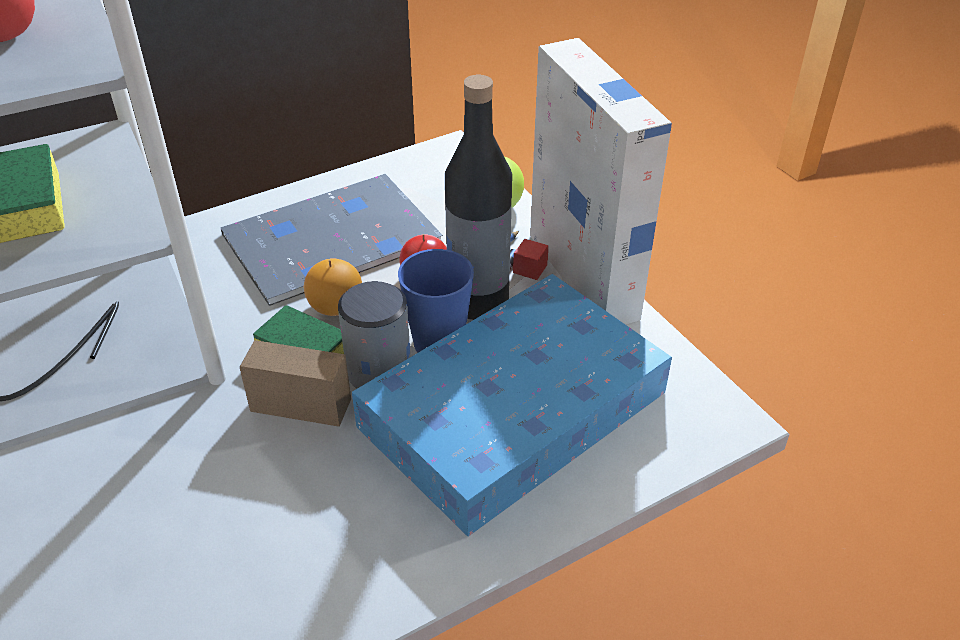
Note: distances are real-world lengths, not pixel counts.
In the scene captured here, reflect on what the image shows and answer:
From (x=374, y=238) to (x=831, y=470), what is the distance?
3.758 ft

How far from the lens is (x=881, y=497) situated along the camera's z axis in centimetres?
187.0

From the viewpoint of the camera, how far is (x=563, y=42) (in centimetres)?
110.5

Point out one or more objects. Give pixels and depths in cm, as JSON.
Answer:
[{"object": "cup", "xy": [435, 281], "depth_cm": 111.5}]

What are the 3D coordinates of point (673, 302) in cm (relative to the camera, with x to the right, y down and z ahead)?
(46.4, -4.2, 228.9)

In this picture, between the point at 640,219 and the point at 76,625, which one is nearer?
the point at 76,625

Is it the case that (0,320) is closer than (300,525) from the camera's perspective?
No

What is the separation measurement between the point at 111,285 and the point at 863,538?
4.609 ft

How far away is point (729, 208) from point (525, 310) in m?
1.625

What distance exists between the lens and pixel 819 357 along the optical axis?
7.064 ft

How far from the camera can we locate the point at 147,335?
1.130m

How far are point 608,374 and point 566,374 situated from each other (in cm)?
4.5

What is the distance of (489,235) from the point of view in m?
1.079

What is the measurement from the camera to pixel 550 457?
96.6 cm

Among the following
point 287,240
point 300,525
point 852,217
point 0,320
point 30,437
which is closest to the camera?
point 300,525

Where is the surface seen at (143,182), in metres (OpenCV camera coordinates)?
(-0.365, -0.149, 1.037)

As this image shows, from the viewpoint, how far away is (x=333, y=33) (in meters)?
1.480

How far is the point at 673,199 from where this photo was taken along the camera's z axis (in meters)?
2.597
